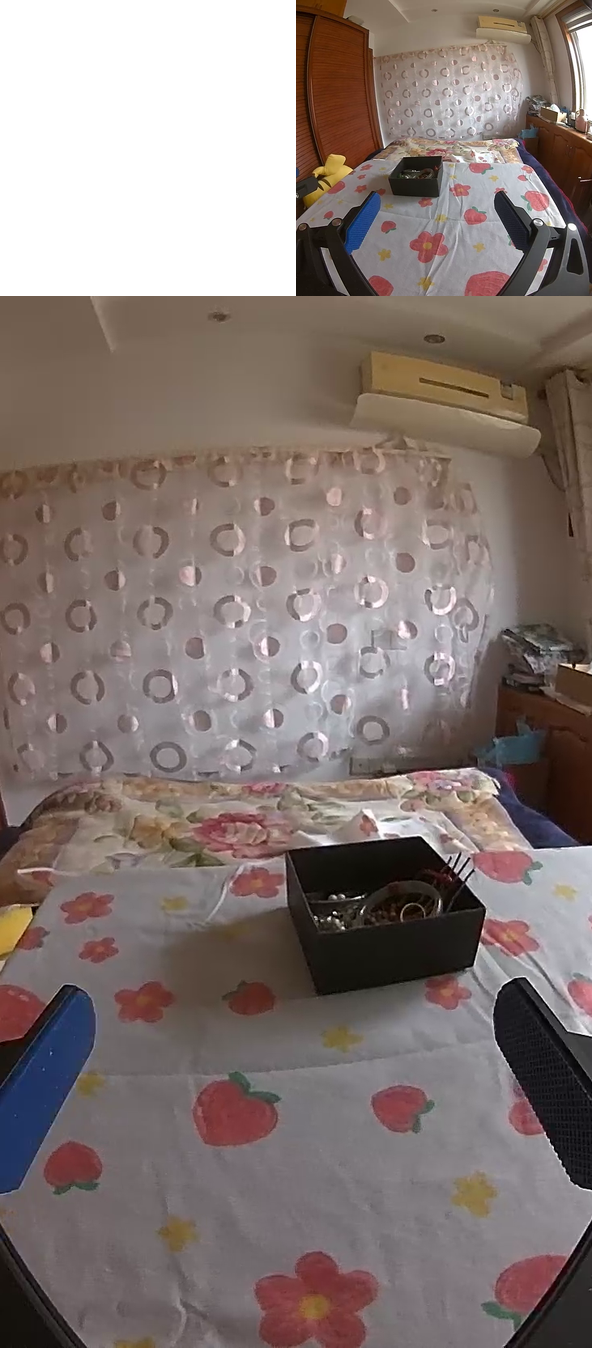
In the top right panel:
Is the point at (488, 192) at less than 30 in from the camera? yes
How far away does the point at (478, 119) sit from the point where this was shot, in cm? 210.6 cm
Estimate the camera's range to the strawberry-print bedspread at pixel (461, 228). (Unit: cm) 24.2 cm
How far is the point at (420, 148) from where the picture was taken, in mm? 1368 mm
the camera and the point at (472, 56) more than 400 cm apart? no
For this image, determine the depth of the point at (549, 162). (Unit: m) 1.345 m
